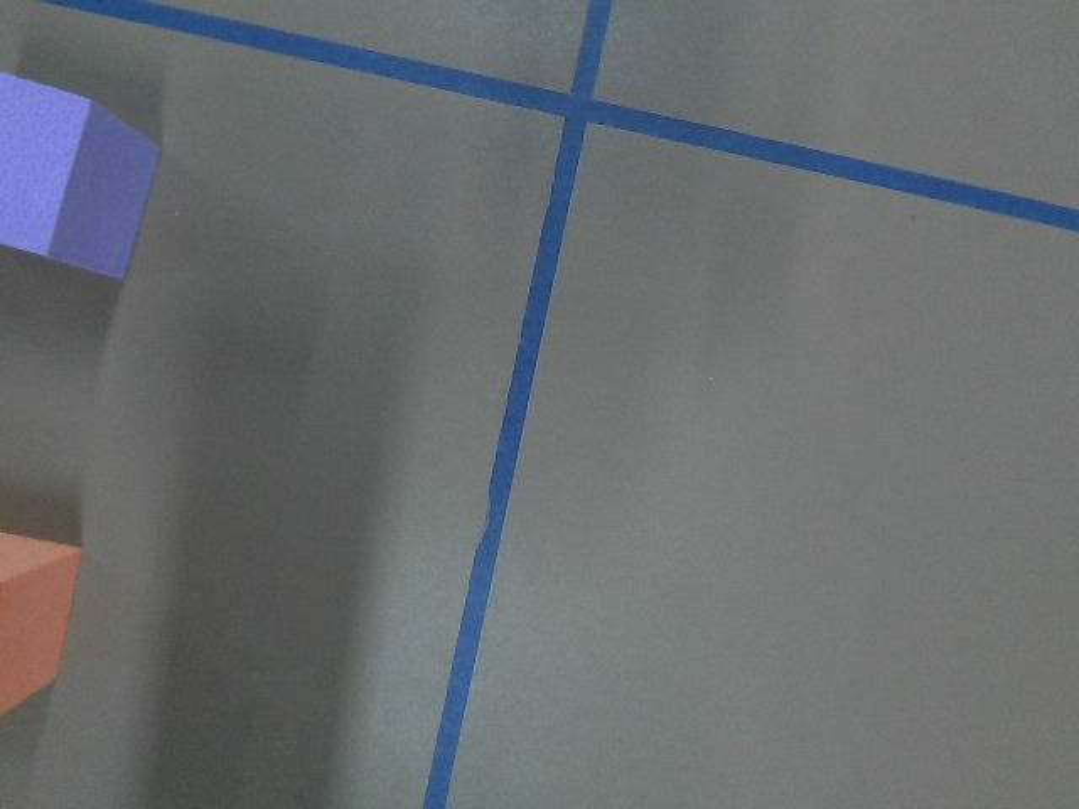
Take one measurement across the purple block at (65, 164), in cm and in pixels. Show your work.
Real size: about 5.9 cm
Endpoints: (39, 254), (85, 98)
Apparent size = sqrt((85 - 39)^2 + (254 - 98)^2) = 163 px
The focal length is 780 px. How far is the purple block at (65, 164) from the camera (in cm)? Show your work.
Distance from the camera = focal length * real size / apparent size = 780 * 5.9 / 163 = 28.2 cm
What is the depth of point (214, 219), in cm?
34.7
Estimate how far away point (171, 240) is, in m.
0.347
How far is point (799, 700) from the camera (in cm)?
36.8
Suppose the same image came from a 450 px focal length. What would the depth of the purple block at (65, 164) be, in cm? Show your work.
Distance from the camera = focal length * real size / apparent size = 450 * 5.9 / 163 = 16.3 cm
